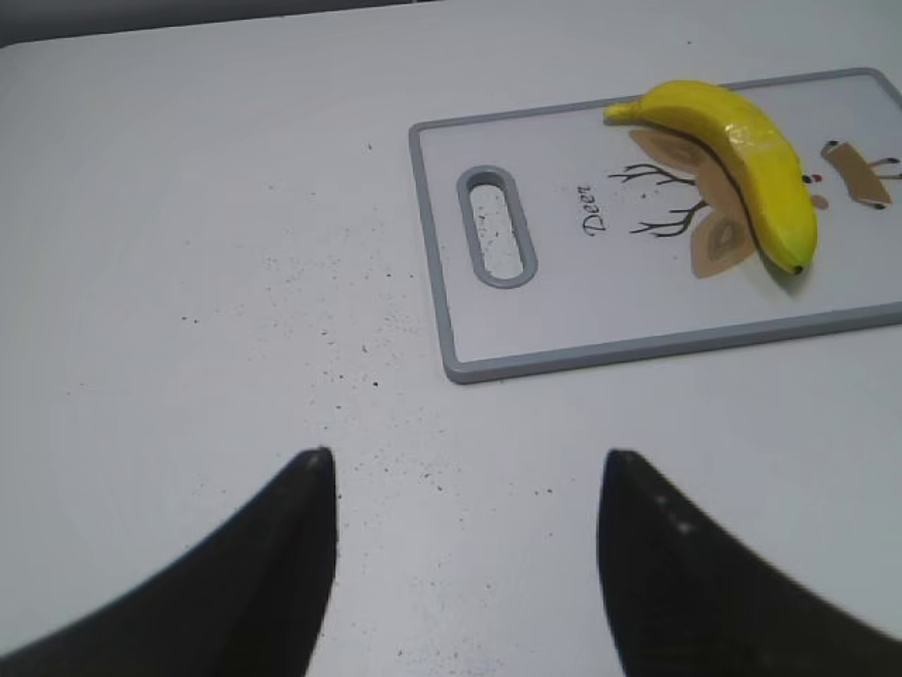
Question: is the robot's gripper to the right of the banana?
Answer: no

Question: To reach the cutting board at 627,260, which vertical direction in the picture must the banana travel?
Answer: down

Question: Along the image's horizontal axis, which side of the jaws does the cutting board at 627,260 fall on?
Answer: right

